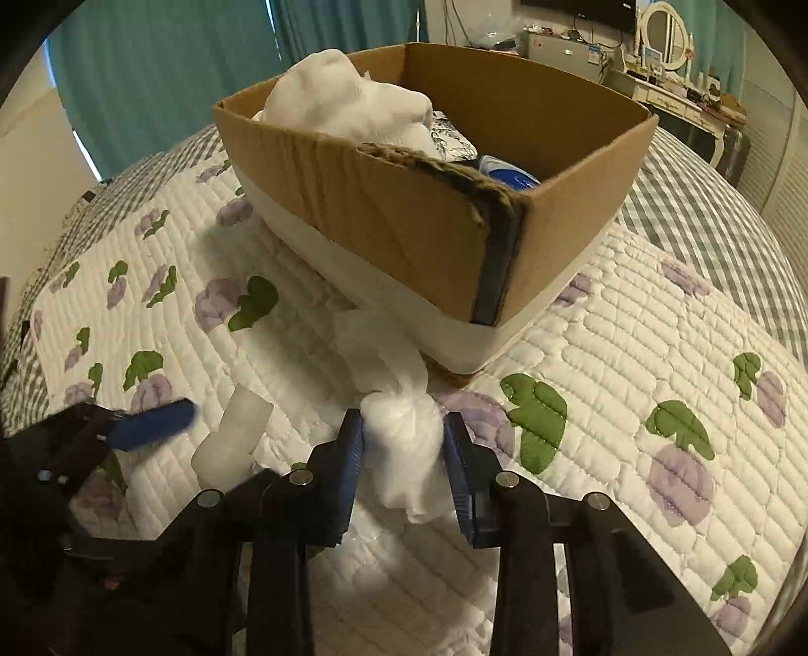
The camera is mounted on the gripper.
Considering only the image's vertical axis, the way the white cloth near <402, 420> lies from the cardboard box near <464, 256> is down.
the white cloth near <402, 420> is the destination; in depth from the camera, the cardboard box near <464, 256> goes farther
